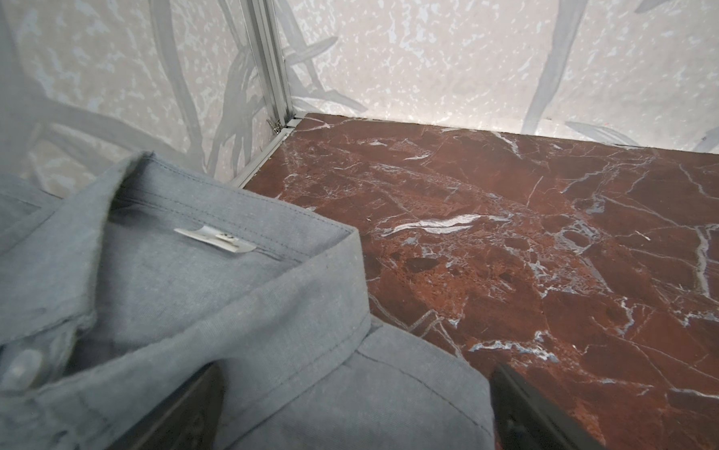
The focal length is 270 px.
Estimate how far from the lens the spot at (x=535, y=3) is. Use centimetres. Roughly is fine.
about 31 centimetres
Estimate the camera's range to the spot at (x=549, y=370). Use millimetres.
about 174 millimetres
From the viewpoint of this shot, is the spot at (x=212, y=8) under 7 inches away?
no
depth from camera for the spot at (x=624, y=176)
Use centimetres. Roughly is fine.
about 30 centimetres
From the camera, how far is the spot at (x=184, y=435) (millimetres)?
about 75 millimetres
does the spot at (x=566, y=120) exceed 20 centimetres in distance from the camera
yes
